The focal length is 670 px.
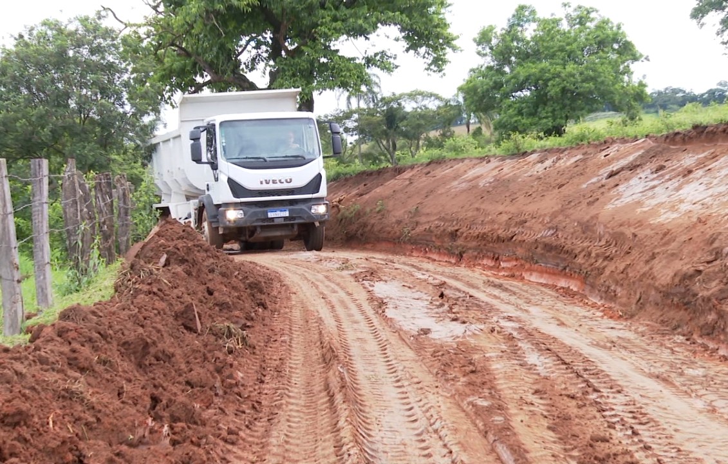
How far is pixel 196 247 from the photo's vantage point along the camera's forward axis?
30.3 ft

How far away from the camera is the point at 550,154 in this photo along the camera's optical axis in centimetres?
1494

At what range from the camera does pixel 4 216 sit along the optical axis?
5.65m

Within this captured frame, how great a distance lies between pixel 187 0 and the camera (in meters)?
20.9

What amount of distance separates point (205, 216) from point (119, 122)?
5605 millimetres

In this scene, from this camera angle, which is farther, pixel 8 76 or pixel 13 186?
pixel 8 76

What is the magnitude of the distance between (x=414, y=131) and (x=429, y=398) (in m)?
34.8

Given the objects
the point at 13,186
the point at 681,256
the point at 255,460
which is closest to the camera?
the point at 255,460

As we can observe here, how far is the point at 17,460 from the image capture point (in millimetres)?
3113

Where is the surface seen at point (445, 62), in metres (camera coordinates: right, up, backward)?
(2.78, 5.79, -23.09)

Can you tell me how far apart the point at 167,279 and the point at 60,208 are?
5.20m

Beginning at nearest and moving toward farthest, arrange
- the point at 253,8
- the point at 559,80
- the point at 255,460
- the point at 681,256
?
1. the point at 255,460
2. the point at 681,256
3. the point at 253,8
4. the point at 559,80

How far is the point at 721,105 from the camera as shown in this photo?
51.3 ft

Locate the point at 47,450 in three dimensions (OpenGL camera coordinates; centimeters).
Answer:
(-156, -108, -332)

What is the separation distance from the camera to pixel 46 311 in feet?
20.5

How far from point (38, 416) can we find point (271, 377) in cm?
245

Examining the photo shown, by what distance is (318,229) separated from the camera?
1477cm

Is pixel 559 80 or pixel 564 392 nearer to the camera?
pixel 564 392

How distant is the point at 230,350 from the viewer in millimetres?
6281

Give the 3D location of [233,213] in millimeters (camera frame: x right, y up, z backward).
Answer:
(-2606, 366, -13438)

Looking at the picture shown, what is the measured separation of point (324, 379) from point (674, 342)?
11.4 feet

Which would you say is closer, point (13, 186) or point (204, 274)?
point (204, 274)

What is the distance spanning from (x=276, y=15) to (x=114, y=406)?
18.6m
